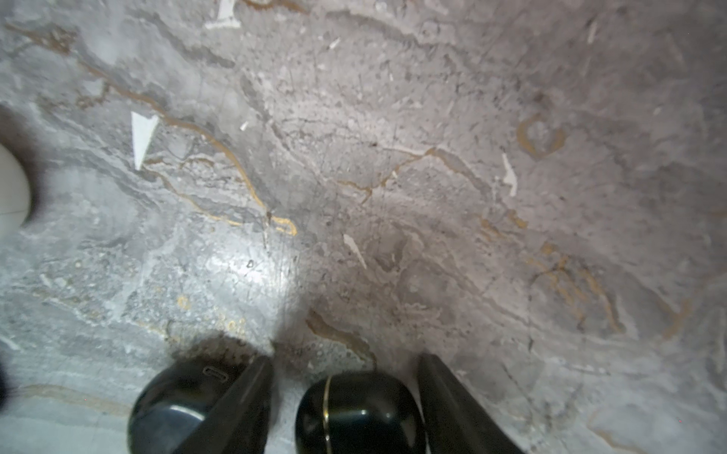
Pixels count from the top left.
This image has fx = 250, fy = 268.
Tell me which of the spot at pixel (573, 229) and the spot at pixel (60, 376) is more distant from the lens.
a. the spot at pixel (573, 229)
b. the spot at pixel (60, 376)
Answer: b.
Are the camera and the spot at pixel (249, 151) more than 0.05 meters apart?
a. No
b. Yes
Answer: b.
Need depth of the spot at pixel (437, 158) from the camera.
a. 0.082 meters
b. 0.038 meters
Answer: a.
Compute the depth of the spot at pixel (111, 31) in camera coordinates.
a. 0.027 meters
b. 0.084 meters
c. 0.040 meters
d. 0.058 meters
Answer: b.
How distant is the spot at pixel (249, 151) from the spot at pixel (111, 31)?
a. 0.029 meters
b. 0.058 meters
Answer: b.
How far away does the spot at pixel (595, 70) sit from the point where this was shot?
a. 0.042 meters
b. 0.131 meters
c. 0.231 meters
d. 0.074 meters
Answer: d.
